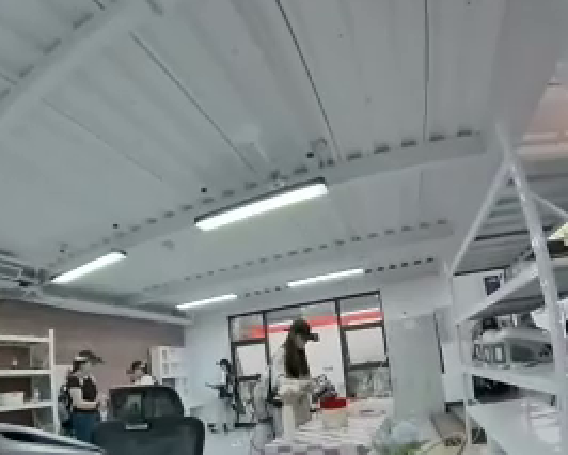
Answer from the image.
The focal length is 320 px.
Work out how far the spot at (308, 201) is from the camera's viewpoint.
That's 348.4 centimeters.
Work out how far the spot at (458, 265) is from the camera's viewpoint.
That's 242.5 centimeters.
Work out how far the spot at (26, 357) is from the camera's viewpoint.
That's 345.0 centimeters.
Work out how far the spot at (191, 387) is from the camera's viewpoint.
That's 469.0 centimeters.
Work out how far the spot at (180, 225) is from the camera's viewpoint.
That's 329.2 centimeters.
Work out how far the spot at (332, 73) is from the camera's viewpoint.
That's 206.3 centimeters.
